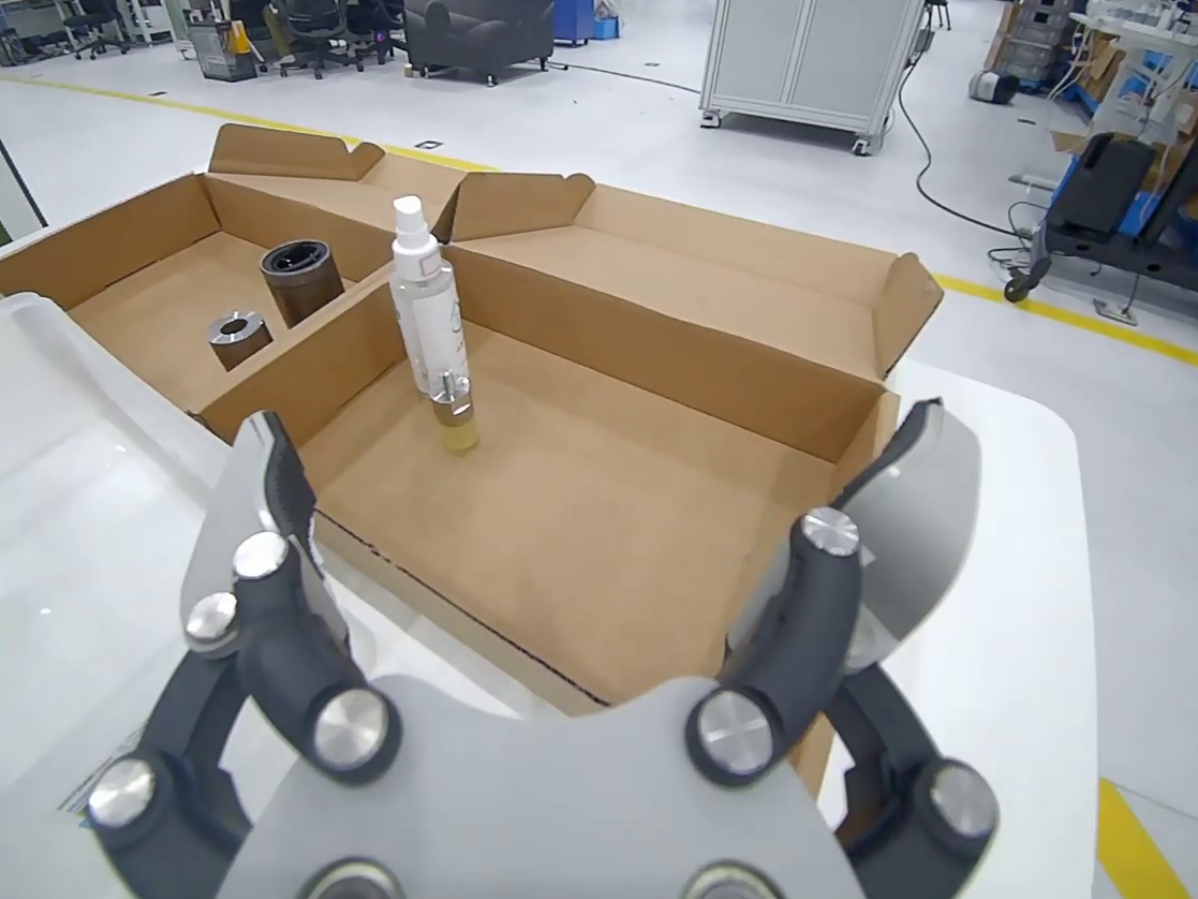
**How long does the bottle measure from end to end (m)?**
At full length, the bottle measures close to 0.116 meters.

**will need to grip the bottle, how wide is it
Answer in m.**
A gripper closing on the bottle needs an opening of about 0.037 meters.

